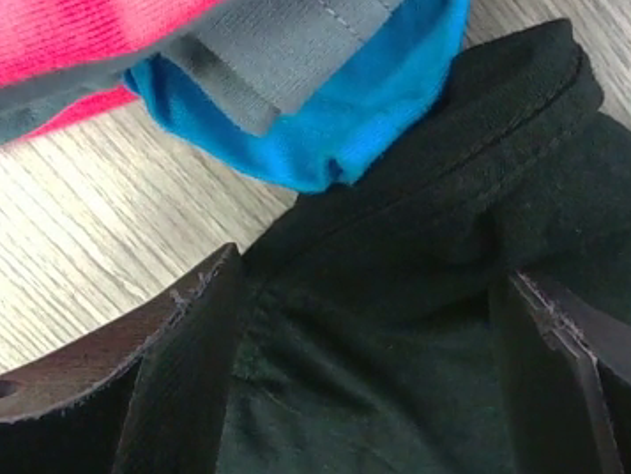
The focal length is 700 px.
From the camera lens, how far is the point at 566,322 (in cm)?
10.0

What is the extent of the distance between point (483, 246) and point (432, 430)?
0.048 metres

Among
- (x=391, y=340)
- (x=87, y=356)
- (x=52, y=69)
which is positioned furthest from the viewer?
(x=391, y=340)

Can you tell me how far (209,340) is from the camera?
4.96 inches

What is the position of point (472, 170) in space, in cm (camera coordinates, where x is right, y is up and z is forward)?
(3.0, 1.3, 13.1)

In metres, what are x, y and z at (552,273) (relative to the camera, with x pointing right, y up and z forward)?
(0.052, -0.008, 0.149)

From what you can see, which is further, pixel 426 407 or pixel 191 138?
pixel 426 407

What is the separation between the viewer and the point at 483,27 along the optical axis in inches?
5.68

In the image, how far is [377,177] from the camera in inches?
5.28

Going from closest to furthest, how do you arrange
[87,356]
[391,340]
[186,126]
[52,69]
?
[52,69] → [87,356] → [186,126] → [391,340]

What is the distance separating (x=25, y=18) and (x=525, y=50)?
9.4 centimetres

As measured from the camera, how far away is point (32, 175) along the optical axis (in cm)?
16.3

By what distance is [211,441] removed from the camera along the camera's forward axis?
0.128 meters

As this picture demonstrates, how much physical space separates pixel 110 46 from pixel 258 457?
0.123m

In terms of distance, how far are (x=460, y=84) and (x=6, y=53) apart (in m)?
0.087

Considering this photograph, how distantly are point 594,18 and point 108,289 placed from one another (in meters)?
0.127

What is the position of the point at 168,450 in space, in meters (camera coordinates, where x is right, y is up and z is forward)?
(-0.020, -0.030, 0.102)

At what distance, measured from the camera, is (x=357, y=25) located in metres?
0.096

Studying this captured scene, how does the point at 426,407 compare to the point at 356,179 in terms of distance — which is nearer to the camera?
the point at 356,179

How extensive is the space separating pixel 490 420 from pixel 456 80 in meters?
0.081

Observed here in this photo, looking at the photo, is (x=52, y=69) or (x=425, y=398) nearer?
(x=52, y=69)

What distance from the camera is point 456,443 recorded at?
16.5cm

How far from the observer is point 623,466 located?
73 millimetres
